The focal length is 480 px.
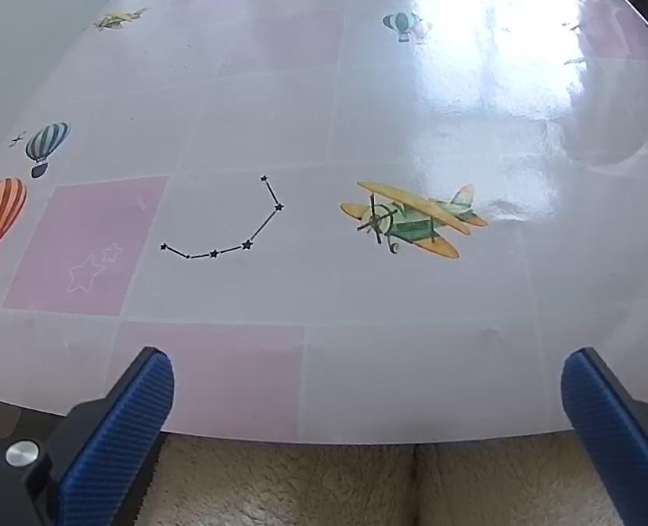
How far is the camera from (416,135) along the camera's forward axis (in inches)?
10.47

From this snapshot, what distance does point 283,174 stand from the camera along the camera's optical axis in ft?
0.865

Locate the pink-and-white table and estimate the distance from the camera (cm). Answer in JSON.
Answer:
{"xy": [362, 135], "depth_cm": 27.2}

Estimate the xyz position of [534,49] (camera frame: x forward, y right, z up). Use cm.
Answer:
(30.1, 15.1, 15.3)

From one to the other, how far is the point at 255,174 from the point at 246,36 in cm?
17.0

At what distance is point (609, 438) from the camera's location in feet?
0.265

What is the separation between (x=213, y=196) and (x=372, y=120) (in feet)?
0.341

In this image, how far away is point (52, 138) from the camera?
1.088 ft

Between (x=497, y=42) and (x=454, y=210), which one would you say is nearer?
(x=454, y=210)

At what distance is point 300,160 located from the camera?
0.879 ft

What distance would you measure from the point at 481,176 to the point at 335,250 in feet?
0.286

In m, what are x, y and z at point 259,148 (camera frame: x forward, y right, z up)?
(0.281, -0.039, 0.068)

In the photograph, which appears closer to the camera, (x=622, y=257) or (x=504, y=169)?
(x=622, y=257)

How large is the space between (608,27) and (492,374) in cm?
31.6

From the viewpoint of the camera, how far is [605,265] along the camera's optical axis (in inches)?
7.76

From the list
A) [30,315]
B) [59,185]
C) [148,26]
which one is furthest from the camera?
[148,26]

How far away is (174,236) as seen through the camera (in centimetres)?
25.0

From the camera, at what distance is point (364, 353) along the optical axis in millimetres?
195
